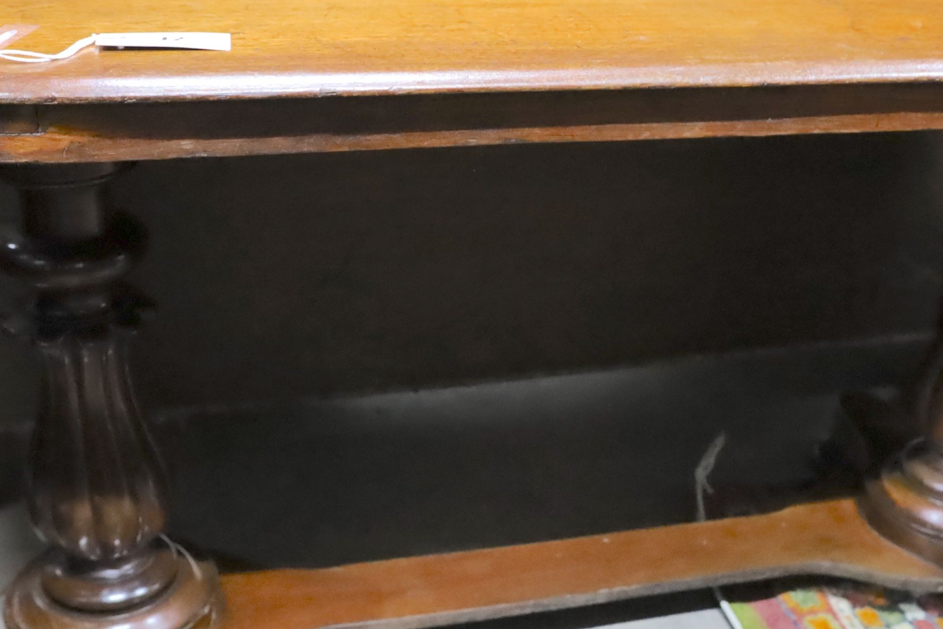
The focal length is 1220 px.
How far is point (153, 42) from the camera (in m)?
0.827
